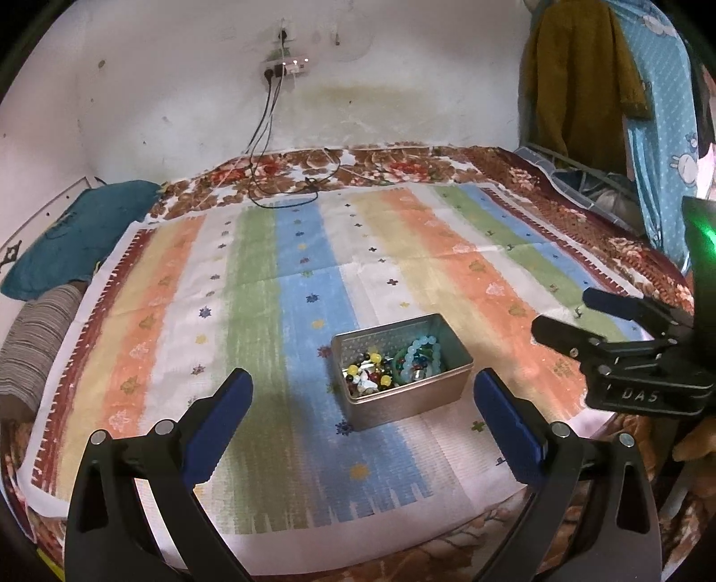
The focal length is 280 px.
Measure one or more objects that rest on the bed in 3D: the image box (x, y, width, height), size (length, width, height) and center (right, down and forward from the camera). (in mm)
1. rectangular metal box: [332, 313, 141, 117]; [151, 106, 63]; [48, 91, 305] mm

